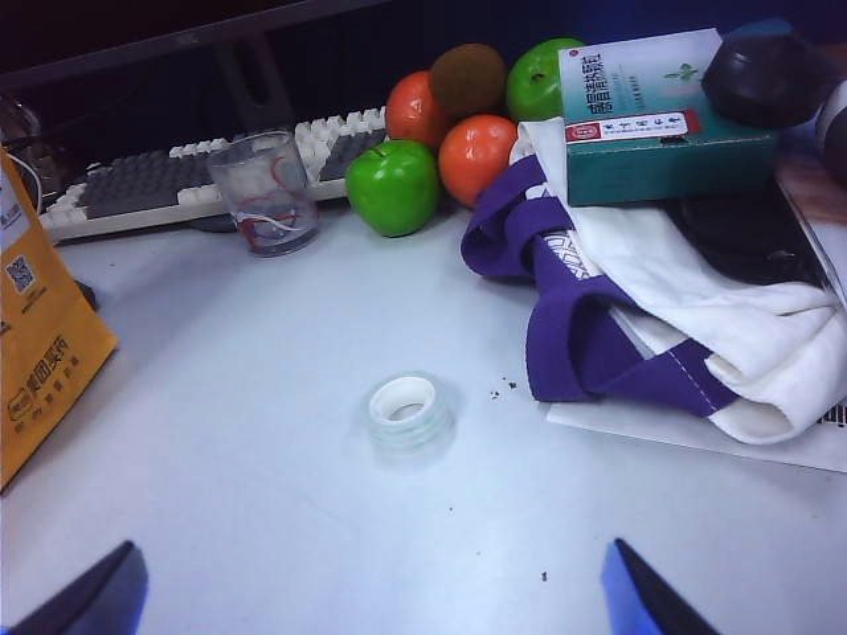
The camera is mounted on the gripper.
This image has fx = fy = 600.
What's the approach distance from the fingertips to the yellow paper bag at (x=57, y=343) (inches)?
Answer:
about 10.5 inches
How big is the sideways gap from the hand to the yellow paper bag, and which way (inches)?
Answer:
left: 9.6 inches
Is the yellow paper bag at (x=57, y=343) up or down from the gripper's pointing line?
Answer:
down
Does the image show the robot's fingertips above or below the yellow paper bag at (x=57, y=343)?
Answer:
below
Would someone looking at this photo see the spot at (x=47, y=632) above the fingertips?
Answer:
no
